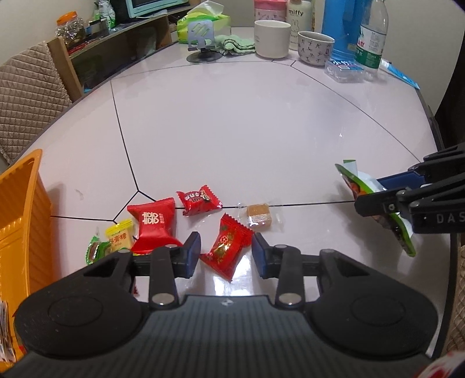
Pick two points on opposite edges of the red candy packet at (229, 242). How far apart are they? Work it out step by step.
Physical span: about 4.3 cm
Endpoints: (214, 269), (240, 224)
Span in pixels = sqrt((240 - 214)^2 + (269 - 224)^2) = 52 px
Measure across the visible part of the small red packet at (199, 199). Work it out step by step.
Physical span: about 2.0 cm
Endpoints: (198, 191), (202, 212)
Span in pixels = sqrt((202 - 198)^2 + (212 - 191)^2) = 21 px
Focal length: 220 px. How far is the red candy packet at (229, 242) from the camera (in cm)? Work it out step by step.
Depth = focal length * physical span / span in pixels = 220 * 4.3 / 52 = 18.2 cm
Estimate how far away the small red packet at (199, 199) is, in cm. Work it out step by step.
Depth = focal length * physical span / span in pixels = 220 * 2.0 / 21 = 21.0 cm
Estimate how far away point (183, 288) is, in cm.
16.7
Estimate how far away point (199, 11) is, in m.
0.473
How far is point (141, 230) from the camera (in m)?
0.165
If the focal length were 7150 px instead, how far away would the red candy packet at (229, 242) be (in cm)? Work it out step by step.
Depth = focal length * physical span / span in pixels = 7150 * 4.3 / 52 = 591.2 cm
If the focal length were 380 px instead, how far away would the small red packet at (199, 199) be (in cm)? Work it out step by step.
Depth = focal length * physical span / span in pixels = 380 * 2.0 / 21 = 36.2 cm
